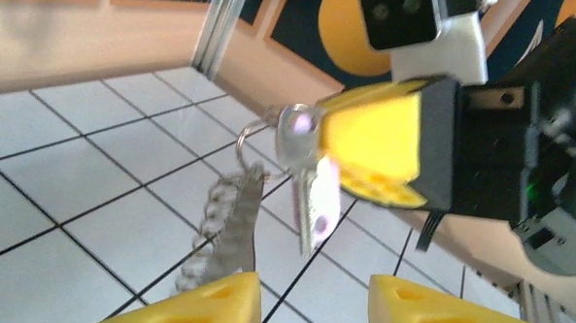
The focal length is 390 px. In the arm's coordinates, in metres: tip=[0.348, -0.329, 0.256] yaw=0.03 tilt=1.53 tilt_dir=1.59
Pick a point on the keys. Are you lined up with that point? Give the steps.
Keys: pixel (311, 194)
Going straight down, the gripper lands: below the picture
Error right in the picture ~ 0.000 m
Error up in the picture ~ 0.045 m
Picture right, in the arm's axes = (cos(yaw), sin(yaw)) = (cos(0.03), sin(0.03)) = (1.000, 0.030)
Picture up, in the arm's axes = (-sin(yaw), cos(yaw)) = (-0.030, 1.000)
Move = error right * picture right + error up * picture up = 0.000 * (1.000, 0.030) + 0.045 * (-0.030, 1.000) = (-0.001, 0.045) m
Target = tip + move = (0.348, -0.329) + (-0.001, 0.045) = (0.347, -0.284) m
Length of the move = sqrt((-0.001)**2 + 0.045**2) = 0.045 m
Lined up (within 0.02 m)? 0.045 >= 0.02, so no
